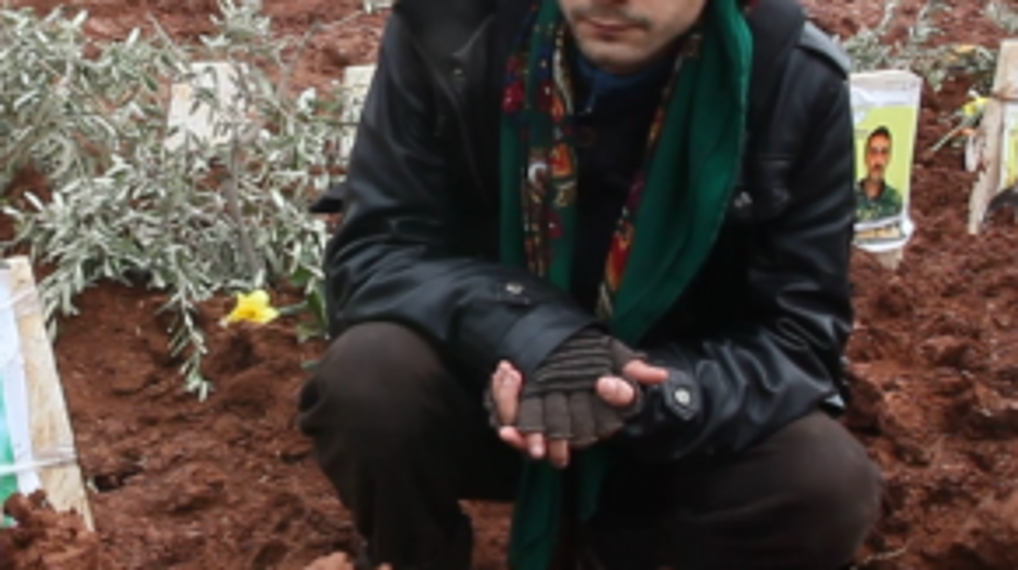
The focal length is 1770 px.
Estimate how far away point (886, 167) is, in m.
3.551
